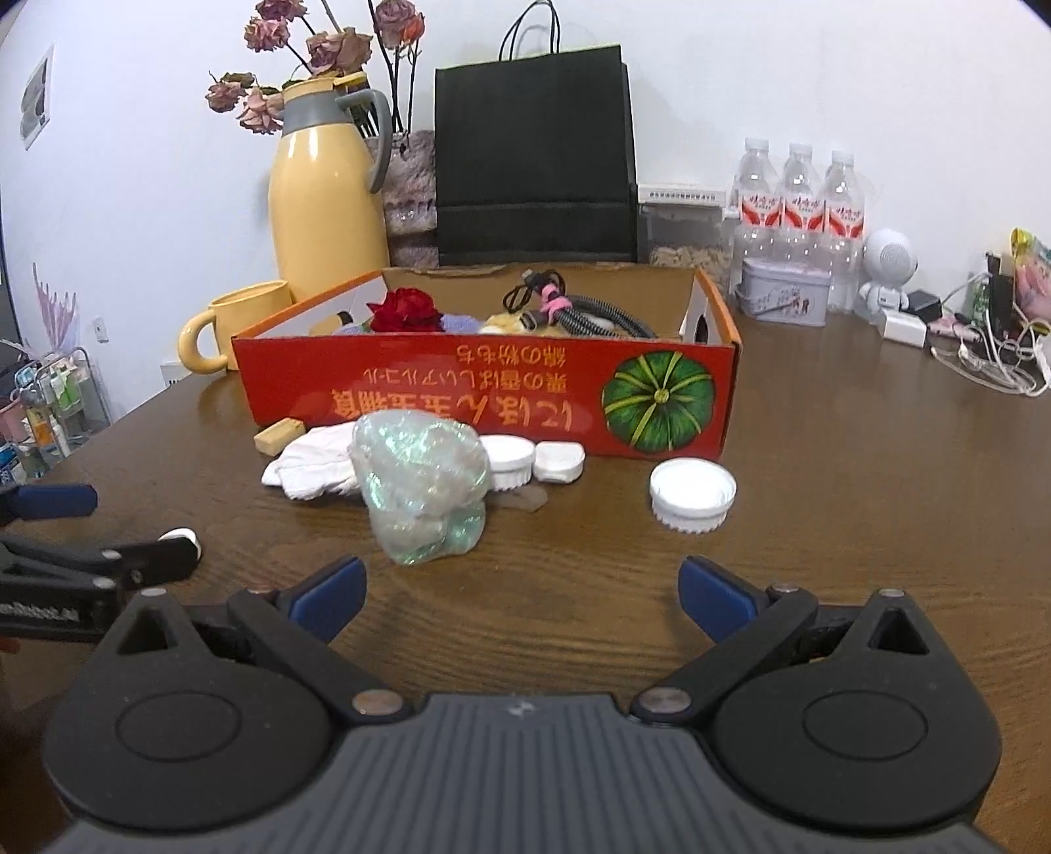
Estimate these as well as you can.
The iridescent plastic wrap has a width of 54 mm.
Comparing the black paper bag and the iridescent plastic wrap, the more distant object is the black paper bag.
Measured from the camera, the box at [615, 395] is 254 mm away.
